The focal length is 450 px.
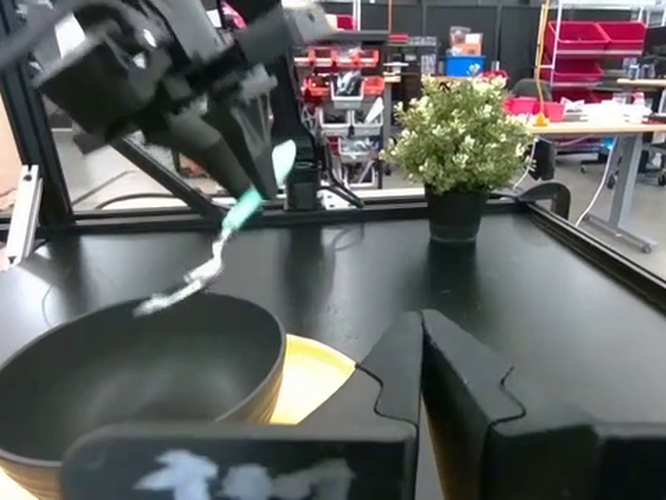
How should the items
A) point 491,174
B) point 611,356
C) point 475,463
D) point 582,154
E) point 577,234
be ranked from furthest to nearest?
point 582,154 > point 577,234 > point 491,174 > point 611,356 > point 475,463

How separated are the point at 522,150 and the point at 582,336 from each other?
9.29 inches

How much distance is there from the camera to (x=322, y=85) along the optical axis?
2123mm

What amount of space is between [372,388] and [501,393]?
0.062 ft

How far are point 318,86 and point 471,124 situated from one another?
175.6cm

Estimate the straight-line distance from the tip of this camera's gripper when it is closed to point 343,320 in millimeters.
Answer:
330

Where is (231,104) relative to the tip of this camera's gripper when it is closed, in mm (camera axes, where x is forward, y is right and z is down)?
(165, -80, -105)

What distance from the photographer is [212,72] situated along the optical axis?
27.1 centimetres

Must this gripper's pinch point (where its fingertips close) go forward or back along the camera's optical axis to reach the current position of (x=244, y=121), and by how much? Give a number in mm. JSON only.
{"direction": "forward", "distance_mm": 180}

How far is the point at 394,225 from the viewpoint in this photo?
0.666 metres

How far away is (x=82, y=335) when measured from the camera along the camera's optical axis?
0.992 feet

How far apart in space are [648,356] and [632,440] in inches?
16.28

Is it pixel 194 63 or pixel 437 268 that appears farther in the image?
pixel 437 268

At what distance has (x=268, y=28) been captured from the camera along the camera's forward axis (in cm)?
23.4

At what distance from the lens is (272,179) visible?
0.319m

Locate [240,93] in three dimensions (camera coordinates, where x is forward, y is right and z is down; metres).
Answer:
(0.276, -0.055, -0.094)

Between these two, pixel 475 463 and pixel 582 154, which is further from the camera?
pixel 582 154

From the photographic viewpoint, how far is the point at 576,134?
230.3 centimetres

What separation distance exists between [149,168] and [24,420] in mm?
467

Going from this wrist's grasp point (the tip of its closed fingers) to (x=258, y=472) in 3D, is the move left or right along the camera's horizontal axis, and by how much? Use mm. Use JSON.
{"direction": "left", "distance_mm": 26}

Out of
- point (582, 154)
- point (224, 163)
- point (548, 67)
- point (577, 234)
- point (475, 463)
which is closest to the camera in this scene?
point (475, 463)

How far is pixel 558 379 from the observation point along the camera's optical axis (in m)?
0.338

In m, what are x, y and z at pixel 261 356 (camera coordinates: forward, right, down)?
(0.301, -0.046, 0.070)

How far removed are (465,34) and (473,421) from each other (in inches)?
152.20

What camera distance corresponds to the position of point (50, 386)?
276 mm

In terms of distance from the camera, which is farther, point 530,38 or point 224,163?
point 530,38

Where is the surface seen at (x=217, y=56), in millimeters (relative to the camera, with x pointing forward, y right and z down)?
(268, -67, -113)
